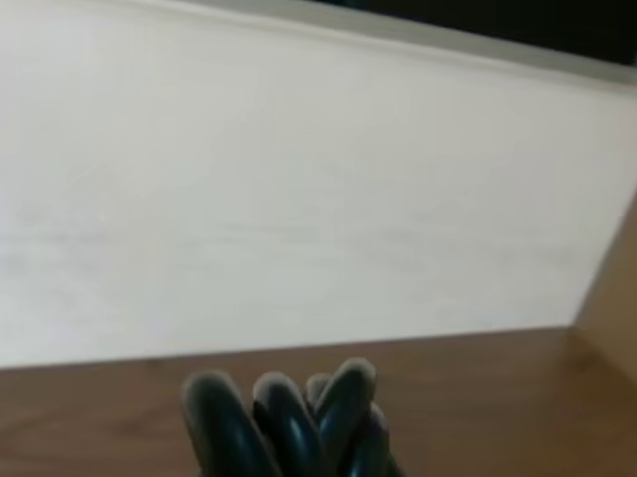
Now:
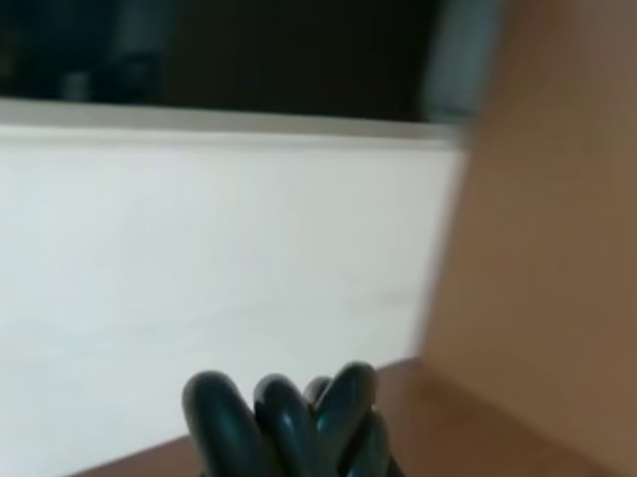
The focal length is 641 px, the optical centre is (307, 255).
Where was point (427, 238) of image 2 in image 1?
[612, 199]
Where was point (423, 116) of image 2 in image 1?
[636, 64]
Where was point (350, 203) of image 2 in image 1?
[528, 142]
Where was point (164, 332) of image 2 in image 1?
[306, 238]
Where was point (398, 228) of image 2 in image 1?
[579, 181]
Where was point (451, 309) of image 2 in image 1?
[625, 282]
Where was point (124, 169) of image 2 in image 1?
[290, 62]
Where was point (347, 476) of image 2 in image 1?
on the gripper
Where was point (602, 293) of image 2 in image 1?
out of view
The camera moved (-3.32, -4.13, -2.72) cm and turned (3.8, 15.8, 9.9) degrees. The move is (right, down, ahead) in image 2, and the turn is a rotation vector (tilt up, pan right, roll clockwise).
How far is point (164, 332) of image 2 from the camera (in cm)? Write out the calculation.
Same point in image 1: (306, 238)
Lens distortion: small
With the camera's turn undone = (306, 238) rotated by (-3.8, -15.8, -9.9) degrees = (126, 297)
Disparity in x = 126 − 164 = -38 px
Pixels from centre = 126 − 307 = -181 px
Depth = (focal length × move right − pixels from centre × move ahead) / disparity = (641 × (-3.32) − (-181) × (-2.72)) / (-38) = (-2128.12 − 492.32) / (-38) = -2620.44 / (-38) = 69.0 cm
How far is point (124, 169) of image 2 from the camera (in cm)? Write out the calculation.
Same point in image 1: (290, 62)
Lens distortion: small
With the camera's turn undone = (290, 62) rotated by (-3.8, -15.8, -9.9) degrees = (79, 120)
Disparity in y = 120 − 169 = -49 px
Pixels from centre = 120 − 255 = -135 px
Depth = (focal length × move down − pixels from centre × move ahead) / disparity = (641 × (-4.13) − (-135) × (-2.72)) / (-49) = (-2647.33 − 367.2) / (-49) = -3014.53 / (-49) = 61.5 cm
